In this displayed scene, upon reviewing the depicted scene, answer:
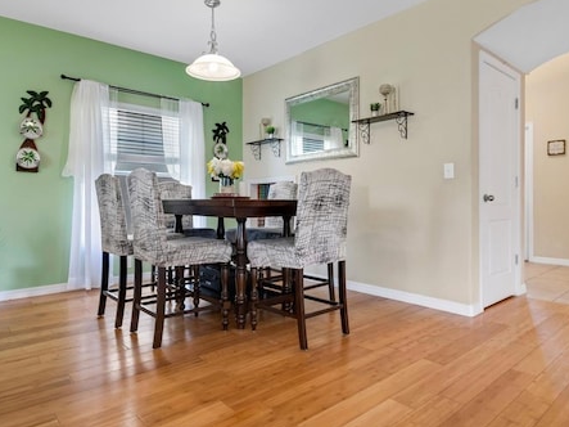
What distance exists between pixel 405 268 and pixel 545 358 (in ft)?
4.29

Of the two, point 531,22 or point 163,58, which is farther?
point 163,58

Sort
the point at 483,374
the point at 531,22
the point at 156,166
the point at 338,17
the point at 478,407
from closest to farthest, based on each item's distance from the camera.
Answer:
the point at 478,407
the point at 483,374
the point at 531,22
the point at 338,17
the point at 156,166

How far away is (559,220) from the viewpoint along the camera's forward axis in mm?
4904

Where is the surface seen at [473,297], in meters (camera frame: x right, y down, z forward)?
(1.46, 0.64, 2.89)

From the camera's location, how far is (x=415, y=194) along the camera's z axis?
3.21 m

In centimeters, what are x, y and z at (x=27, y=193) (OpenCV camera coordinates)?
(-245, -20, 364)

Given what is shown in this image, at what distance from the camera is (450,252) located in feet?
9.76

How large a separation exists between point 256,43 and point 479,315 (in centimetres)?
337

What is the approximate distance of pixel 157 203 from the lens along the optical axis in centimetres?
229

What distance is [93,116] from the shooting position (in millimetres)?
3866

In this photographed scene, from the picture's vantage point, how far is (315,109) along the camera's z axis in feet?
13.7

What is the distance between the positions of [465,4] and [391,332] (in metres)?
2.54

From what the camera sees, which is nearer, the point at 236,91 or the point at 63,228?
the point at 63,228

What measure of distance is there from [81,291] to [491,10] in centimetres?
437

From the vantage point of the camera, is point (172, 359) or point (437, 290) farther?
point (437, 290)

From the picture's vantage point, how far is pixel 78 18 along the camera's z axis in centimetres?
344

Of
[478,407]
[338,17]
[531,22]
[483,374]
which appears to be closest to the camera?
[478,407]

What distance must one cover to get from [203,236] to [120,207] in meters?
0.92

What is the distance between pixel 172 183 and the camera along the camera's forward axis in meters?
3.66

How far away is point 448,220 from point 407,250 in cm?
46

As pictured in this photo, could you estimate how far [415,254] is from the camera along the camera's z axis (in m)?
3.21

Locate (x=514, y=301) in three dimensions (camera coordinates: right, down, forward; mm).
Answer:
(1993, 755, 3221)
